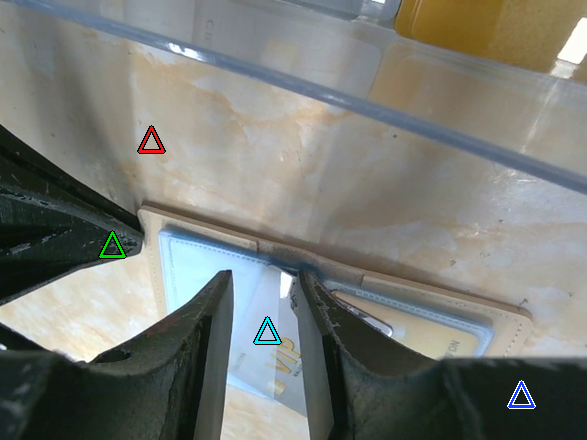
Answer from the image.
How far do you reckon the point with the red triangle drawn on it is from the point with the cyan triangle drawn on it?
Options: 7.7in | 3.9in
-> 3.9in
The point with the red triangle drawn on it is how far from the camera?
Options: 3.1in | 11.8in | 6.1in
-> 6.1in
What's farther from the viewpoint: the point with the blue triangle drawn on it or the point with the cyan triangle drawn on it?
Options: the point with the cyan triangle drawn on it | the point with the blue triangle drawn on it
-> the point with the cyan triangle drawn on it
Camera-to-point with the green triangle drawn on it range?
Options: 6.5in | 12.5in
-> 6.5in
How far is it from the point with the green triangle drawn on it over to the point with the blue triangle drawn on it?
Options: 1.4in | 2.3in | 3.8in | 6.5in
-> 6.5in
